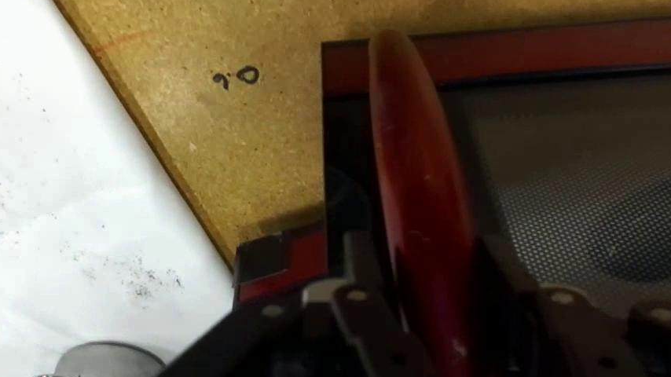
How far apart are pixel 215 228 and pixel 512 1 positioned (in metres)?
0.274

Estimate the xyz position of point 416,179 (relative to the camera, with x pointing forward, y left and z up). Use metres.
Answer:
(0.171, -0.024, 0.003)

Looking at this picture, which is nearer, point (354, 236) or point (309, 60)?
point (354, 236)

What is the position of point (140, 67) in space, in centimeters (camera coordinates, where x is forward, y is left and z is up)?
(36.3, 12.3, 7.6)

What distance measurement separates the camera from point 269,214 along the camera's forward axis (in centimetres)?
45.3

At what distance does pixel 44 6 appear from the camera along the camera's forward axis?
0.326 metres

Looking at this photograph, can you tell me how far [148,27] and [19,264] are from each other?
10.35 inches

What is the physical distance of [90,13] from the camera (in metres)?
0.338

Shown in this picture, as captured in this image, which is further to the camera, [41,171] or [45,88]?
[41,171]

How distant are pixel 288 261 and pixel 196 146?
0.104m

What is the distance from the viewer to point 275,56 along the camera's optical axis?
0.360 meters

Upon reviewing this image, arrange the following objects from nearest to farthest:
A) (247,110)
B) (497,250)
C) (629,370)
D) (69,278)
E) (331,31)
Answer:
(629,370) → (497,250) → (331,31) → (247,110) → (69,278)

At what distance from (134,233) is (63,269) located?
0.278 ft

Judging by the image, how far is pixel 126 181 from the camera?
0.418 metres

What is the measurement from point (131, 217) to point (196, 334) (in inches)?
6.29

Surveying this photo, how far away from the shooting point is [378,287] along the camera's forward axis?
0.133 meters

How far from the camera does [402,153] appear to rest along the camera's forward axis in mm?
179

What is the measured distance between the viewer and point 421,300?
0.152 m

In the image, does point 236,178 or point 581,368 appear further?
point 236,178

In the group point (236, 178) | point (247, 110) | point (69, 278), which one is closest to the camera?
point (247, 110)

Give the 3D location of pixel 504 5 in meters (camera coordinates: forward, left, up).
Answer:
(0.342, -0.099, 0.107)

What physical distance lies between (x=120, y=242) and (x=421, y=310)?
0.370m

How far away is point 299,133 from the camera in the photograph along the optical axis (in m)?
0.401
